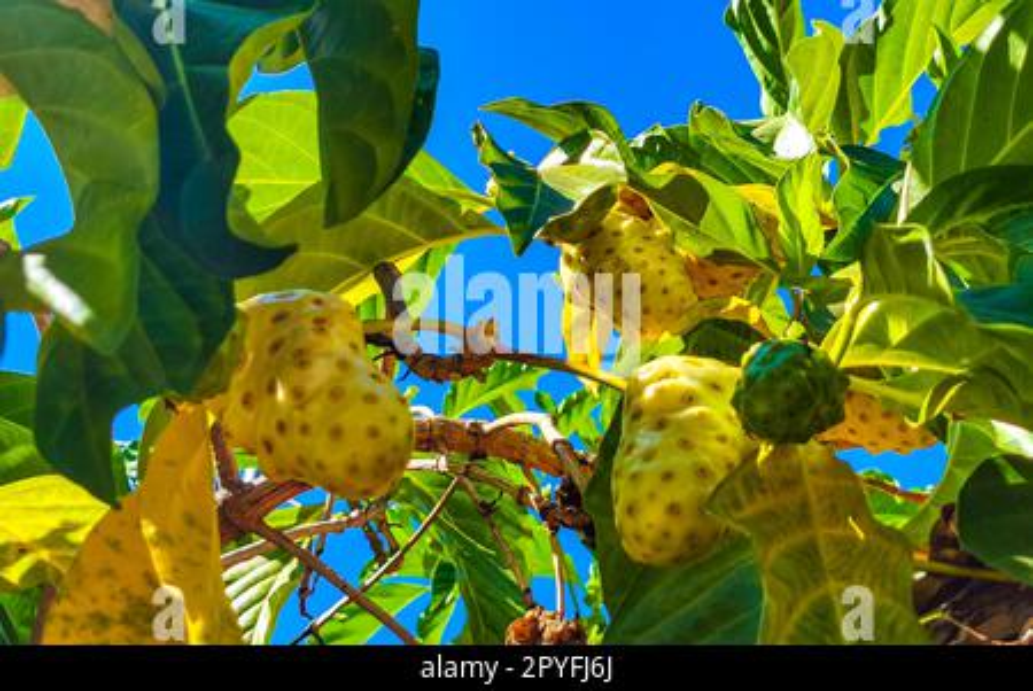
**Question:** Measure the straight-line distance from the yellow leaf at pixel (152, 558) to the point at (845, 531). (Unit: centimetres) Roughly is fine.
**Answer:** I'd say 28 cm.

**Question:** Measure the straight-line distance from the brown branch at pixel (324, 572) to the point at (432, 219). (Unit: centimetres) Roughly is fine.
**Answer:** I'd say 18 cm.

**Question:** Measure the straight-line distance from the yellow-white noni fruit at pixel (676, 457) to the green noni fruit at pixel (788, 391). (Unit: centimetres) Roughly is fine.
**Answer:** I'd say 5 cm.

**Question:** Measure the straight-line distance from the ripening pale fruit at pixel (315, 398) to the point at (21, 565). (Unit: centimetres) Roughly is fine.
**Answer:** I'd say 24 cm.

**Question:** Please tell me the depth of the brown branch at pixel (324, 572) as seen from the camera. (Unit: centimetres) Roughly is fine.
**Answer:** Roughly 110 cm.

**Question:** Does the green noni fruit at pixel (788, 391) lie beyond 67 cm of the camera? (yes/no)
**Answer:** Yes.

